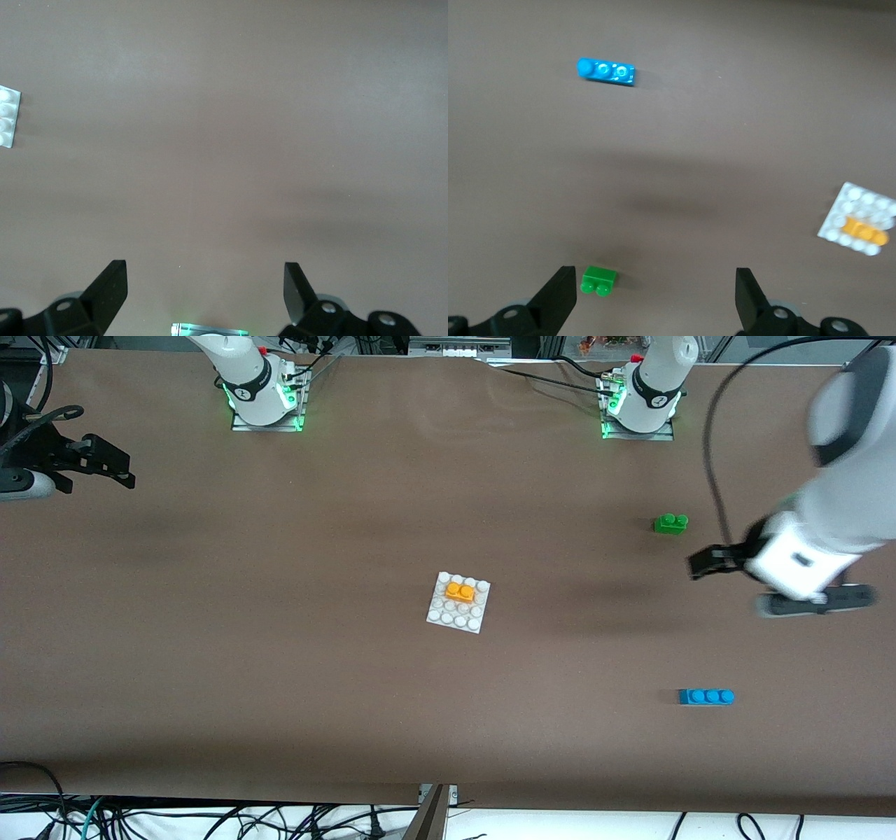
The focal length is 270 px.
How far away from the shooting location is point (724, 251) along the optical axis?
0.586m

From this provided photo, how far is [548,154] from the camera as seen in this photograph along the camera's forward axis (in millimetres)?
540

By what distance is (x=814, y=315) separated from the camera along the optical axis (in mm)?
622

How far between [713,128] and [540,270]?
0.482 metres

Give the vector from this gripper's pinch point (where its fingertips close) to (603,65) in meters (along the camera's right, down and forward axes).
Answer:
(-0.110, -0.243, 0.298)

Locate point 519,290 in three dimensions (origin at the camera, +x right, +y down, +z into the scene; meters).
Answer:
(-0.347, 0.269, 0.603)

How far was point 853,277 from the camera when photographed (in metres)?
0.602

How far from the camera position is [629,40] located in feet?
1.630

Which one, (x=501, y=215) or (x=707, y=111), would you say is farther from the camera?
(x=501, y=215)

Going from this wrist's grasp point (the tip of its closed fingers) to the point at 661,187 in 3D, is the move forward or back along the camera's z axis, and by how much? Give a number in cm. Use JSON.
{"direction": "forward", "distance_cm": 39.1}

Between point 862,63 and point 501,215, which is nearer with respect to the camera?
point 862,63

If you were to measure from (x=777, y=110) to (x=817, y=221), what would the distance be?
10.01 inches

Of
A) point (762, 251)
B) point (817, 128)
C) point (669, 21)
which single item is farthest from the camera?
point (762, 251)

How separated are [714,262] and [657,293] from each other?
147 millimetres

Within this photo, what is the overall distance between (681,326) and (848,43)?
2.242ft

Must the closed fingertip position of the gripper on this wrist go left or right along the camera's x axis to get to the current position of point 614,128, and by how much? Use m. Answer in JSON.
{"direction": "left", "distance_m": 0.107}

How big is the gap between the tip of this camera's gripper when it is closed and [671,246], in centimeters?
43.0

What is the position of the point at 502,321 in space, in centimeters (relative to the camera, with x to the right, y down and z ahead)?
(-6.6, 5.8, 10.4)

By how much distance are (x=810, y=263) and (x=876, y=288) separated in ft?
0.554

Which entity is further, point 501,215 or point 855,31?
point 501,215

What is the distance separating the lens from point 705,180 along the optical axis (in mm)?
553

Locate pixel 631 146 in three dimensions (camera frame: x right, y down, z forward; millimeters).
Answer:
(-84, -48, 538)

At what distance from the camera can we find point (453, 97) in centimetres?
51.6

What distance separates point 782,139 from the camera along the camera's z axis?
0.537 m

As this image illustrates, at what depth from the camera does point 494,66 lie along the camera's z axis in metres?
0.505

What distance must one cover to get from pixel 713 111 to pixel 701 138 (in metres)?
0.057

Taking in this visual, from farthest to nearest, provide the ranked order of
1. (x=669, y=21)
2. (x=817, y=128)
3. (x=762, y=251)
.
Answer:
1. (x=762, y=251)
2. (x=817, y=128)
3. (x=669, y=21)
